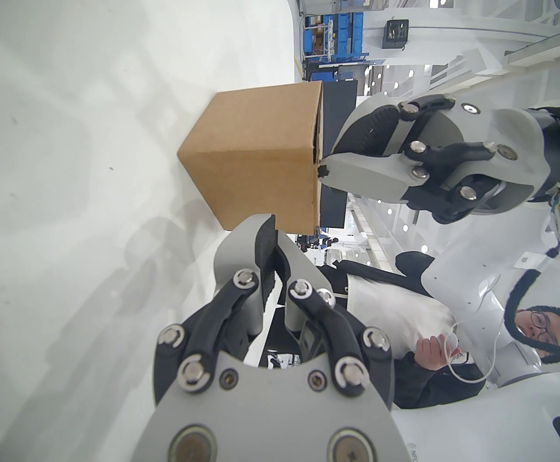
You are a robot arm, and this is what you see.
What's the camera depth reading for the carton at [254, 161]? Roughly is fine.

0.12 m.

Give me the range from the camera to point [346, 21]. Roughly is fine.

It's roughly 4.98 m from the lens.

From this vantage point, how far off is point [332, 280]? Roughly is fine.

It's about 0.83 m away.

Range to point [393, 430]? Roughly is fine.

Maybe 0.05 m.

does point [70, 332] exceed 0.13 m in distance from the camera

No

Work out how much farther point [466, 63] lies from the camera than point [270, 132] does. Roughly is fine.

It's 4.39 m deeper.

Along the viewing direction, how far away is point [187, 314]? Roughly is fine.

It's about 0.14 m away.

